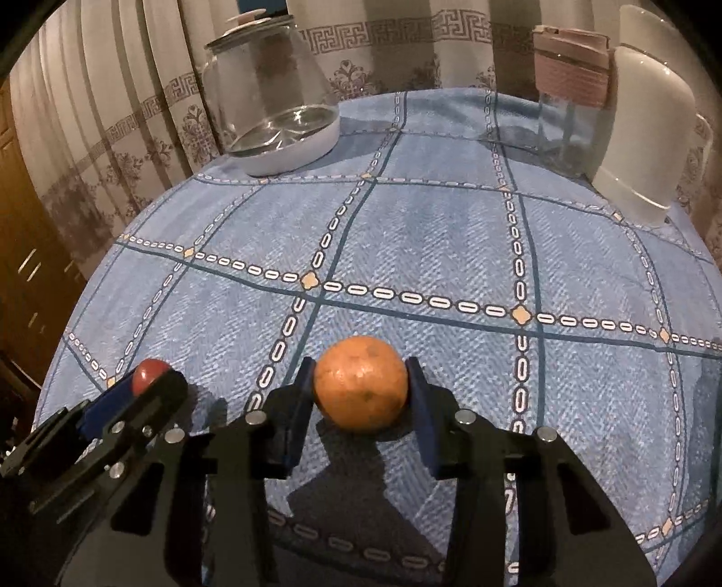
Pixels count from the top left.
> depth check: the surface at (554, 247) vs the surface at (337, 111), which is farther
The surface at (337, 111)
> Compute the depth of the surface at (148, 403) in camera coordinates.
Roughly 8.8 cm
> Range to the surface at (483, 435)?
Roughly 6.7 cm
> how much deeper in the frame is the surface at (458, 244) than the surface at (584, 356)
Roughly 6.0 cm
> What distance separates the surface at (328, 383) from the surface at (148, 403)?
Roughly 8.2 cm
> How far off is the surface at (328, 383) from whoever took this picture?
Roughly 10.0 cm
